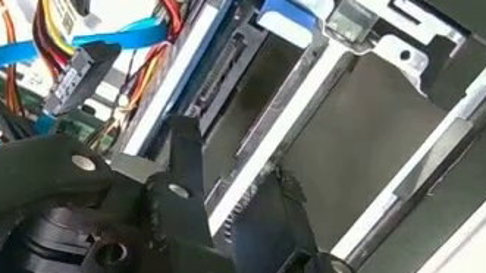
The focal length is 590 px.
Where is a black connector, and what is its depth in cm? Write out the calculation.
Position in the image: (93, 60)
Edges: (58, 114), (104, 43)
Size in the image = sqrt((104 - 58)^2 + (114 - 43)^2) = 85 px
True size ≈ 2.4 cm
Depth = focal length * true size / size in the image = 590 * 2.4 / 85 = 16.7 cm
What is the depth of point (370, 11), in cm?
17.5
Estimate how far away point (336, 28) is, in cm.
17.7
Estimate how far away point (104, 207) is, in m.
0.114
